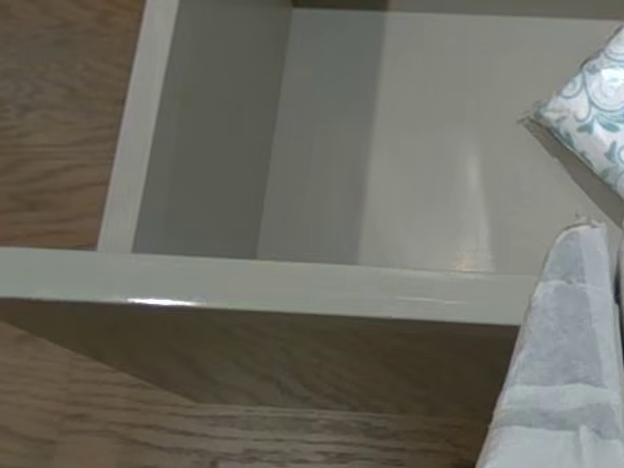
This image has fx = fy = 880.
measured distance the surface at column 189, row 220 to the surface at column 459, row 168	157 mm.
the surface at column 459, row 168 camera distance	546 mm.
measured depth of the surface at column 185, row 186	514 mm.
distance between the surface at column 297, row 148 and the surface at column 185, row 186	95 mm.
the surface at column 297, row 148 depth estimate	584 mm.
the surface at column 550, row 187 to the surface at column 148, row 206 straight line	220 mm.
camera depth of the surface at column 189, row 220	513 mm.
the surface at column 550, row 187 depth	523 mm.
